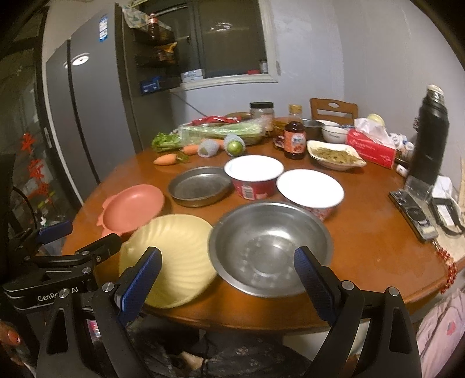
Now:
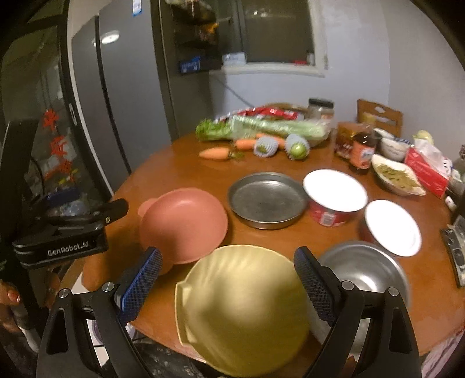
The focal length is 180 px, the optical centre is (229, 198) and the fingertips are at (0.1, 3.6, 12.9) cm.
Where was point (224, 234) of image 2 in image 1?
[160, 209]
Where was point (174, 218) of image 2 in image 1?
[127, 207]
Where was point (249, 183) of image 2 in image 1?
[190, 177]
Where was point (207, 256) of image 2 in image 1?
[146, 225]
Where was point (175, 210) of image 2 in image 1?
[128, 202]
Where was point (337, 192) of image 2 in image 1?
[256, 170]
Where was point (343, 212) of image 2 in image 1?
[257, 182]
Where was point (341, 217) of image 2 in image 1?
[258, 188]
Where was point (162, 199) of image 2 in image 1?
[119, 195]
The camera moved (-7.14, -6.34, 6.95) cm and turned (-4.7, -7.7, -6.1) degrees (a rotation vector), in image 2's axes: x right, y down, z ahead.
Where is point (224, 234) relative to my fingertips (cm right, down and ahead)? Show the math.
Same point in image 1: (160, 209)
Lens distortion: small
With the camera's turn undone = (160, 209) rotated by (4.7, 7.7, 6.1) degrees = (187, 188)
Parallax in y = 188 − 234 = -46 px
Pixels from centre = 188 − 198 = -10 px
Depth = (focal length × move down − pixels from centre × move ahead) ÷ parallax = (180 × (-6.34) − (-10) × 6.95) ÷ (-46) = (-1141.2 − (-69.5)) ÷ (-46) = -1071.7 ÷ (-46) = 23.3 cm
Right of the camera = (x − centre x) × depth ÷ focal length = (224 − 229) × 23.3 ÷ 180 = -0.6 cm
Down from the camera = (y − centre y) × depth ÷ focal length = (234 − 198) × 23.3 ÷ 180 = 4.7 cm
Offset = (right, down, depth) − fingertips = (-0.6, 4.7, 23.3) − (0.1, 3.6, 12.9) = (-0.7, 1.1, 10.4) cm
Between the fingers? no
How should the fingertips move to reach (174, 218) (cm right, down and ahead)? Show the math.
Same point in image 1: (127, 207)
Lens distortion: significant, but it mostly cancels in the depth
With the camera's turn undone = (127, 207) rotated by (4.7, 7.7, 6.1) degrees = (157, 183)
Parallax in y = 183 − 218 = -35 px
Pixels from centre = 183 − 198 = -15 px
Depth = (focal length × move down − pixels from centre × move ahead) ÷ parallax = (180 × (-6.34) − (-15) × 6.95) ÷ (-35) = (-1141.2 − (-104.25)) ÷ (-35) = -1036.95 ÷ (-35) = 29.6 cm
Right of the camera ≈ -9.5 cm
Down from the camera ≈ 3.3 cm
Offset = (right, down, depth) − fingertips = (-9.5, 3.3, 29.6) − (0.1, 3.6, 12.9) = (-9.6, -0.3, 16.7) cm
Between the fingers? no
